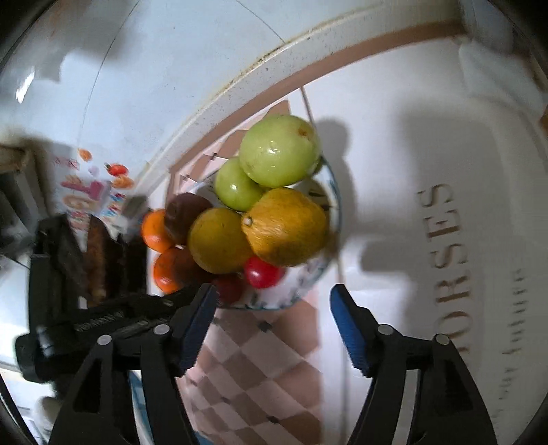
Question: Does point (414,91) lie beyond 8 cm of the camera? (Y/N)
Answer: Y.

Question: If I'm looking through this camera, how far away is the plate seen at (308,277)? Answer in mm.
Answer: 155

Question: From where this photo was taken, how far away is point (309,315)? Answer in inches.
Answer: 6.8

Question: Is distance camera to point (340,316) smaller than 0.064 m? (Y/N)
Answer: N.

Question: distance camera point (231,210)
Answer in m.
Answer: 0.187

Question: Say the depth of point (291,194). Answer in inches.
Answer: 5.4

